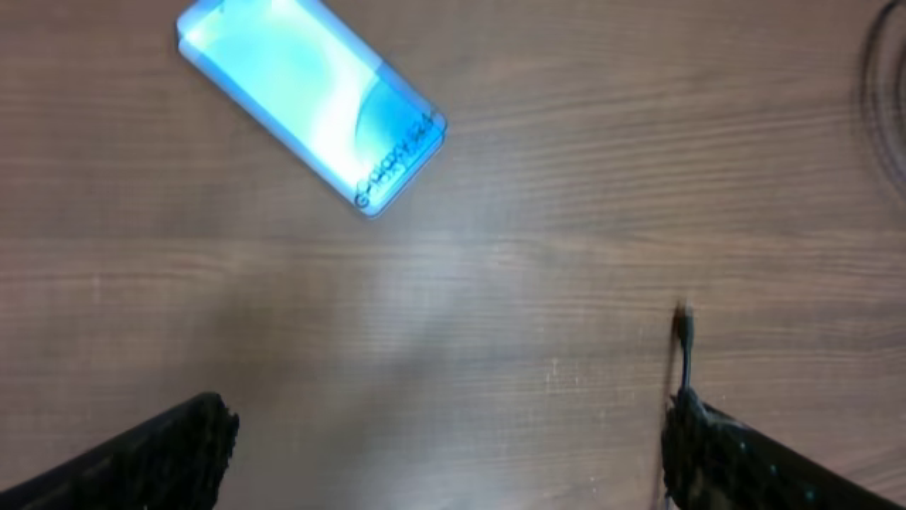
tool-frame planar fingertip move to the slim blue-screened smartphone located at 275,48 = left 105 mm and up 63 mm
